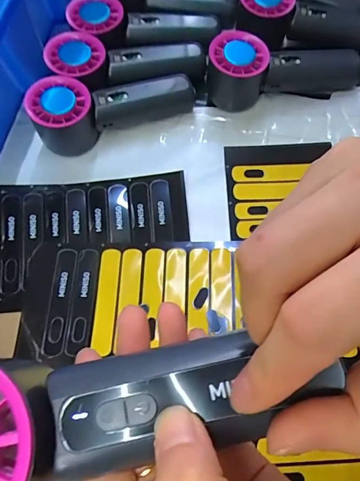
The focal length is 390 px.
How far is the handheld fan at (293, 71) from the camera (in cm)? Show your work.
Endpoints: (208, 57), (358, 82)
True size ~ 15.4 cm
Size in pixels = sqrt((358 - 208)**2 + (82 - 57)**2) = 152 px
Depth = focal length * true size / size in pixels = 390 * 15.4 / 152 = 39.5 cm
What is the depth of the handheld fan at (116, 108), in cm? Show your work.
Endpoints: (23, 107), (193, 106)
True size ~ 16.5 cm
Size in pixels = sqrt((193 - 23)**2 + (107 - 106)**2) = 170 px
Depth = focal length * true size / size in pixels = 390 * 16.5 / 170 = 37.9 cm
